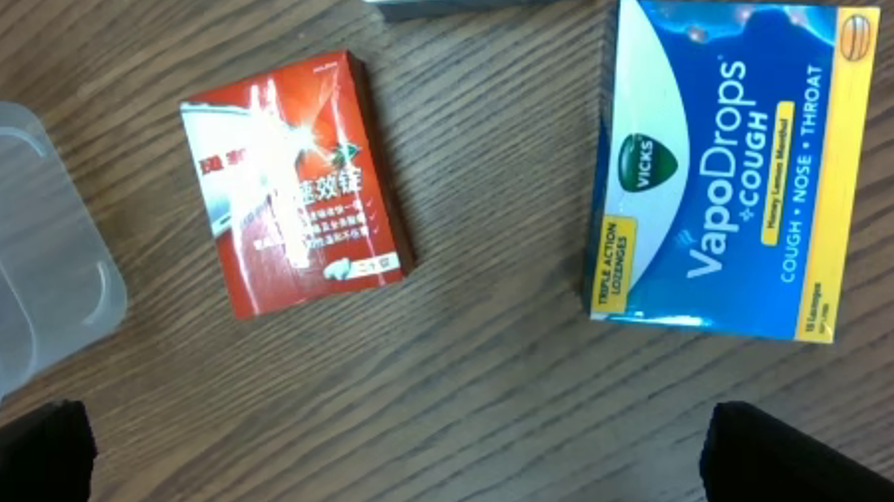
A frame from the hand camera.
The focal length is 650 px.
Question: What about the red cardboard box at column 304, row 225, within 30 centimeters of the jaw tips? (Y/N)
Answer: Y

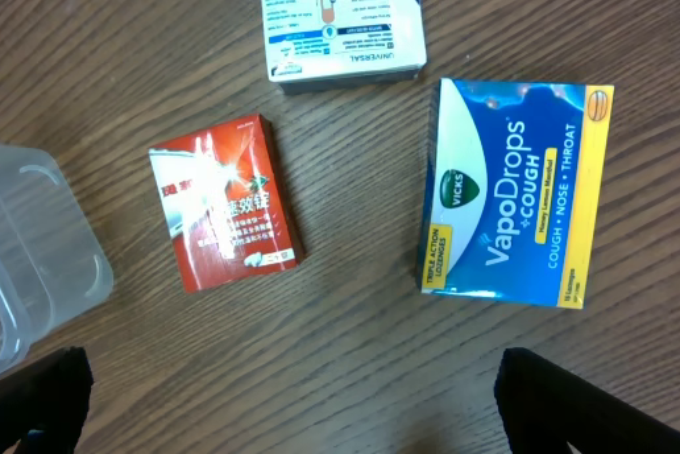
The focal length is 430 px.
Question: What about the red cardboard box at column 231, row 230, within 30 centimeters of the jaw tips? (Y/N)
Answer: Y

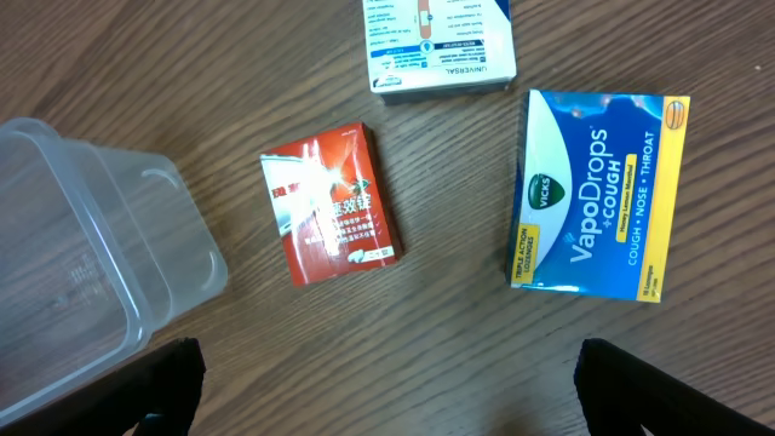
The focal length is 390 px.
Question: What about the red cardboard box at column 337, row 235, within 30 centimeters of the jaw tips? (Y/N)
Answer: Y

